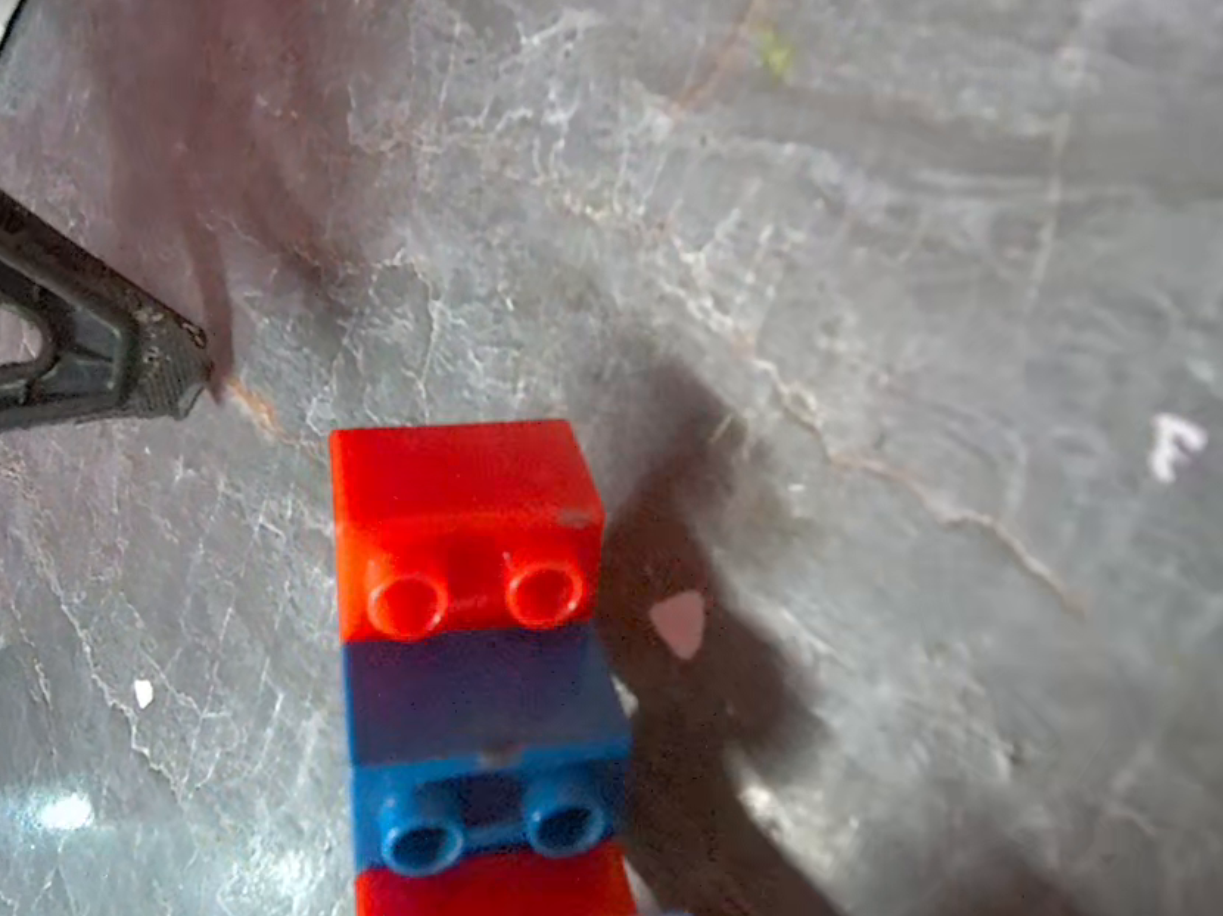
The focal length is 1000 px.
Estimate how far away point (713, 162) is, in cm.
13.5
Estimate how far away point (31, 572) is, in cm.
29.9
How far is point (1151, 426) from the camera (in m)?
0.096
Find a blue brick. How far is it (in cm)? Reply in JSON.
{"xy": [488, 735], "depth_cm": 10.6}
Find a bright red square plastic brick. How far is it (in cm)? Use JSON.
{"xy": [469, 508], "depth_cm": 11.5}
